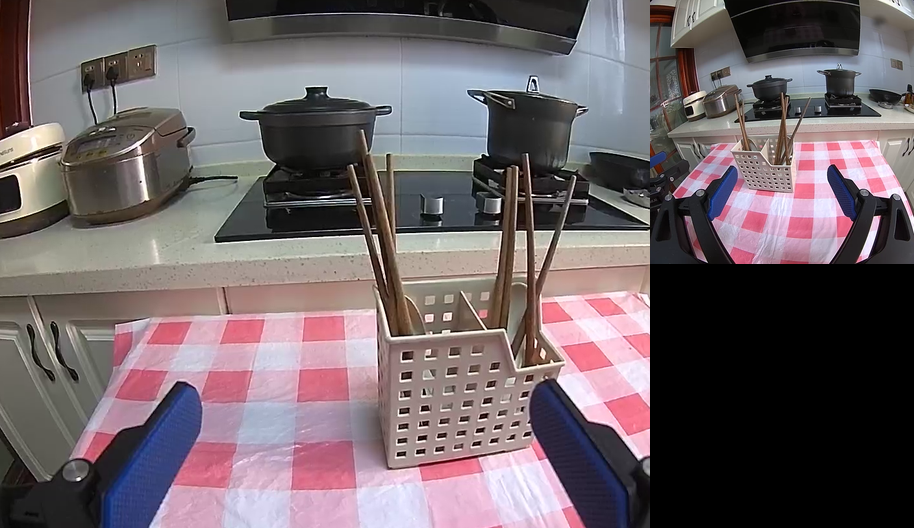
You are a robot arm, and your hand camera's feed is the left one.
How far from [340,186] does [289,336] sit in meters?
0.328

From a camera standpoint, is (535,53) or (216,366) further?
(535,53)

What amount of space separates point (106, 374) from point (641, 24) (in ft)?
5.786

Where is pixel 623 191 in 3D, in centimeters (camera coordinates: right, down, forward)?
(78.8, -20.3, 84.3)

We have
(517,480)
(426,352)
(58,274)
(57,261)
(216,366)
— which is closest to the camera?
(426,352)

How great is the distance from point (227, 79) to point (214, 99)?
0.066 metres

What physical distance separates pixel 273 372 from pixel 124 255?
318mm

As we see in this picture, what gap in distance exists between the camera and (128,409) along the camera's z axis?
400 mm

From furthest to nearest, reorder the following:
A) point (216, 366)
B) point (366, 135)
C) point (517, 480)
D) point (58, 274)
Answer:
1. point (366, 135)
2. point (58, 274)
3. point (216, 366)
4. point (517, 480)

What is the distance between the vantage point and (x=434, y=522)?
0.261m

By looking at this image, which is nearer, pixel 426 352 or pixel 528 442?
pixel 426 352

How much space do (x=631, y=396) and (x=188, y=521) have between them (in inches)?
18.74

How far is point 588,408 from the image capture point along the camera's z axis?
1.123 feet

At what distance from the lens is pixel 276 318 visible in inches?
22.52

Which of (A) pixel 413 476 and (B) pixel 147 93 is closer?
(A) pixel 413 476

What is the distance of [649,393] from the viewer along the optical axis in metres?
0.338

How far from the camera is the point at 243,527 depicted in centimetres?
26.9

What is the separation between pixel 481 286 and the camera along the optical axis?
328 millimetres

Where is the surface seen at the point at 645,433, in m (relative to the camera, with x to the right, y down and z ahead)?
(0.330, 0.178, 0.289)

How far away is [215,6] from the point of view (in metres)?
0.887

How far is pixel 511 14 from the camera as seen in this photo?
78.0 cm

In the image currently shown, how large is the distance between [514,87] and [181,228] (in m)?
0.946

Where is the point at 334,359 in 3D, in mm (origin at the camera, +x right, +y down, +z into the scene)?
(10, 115, 474)
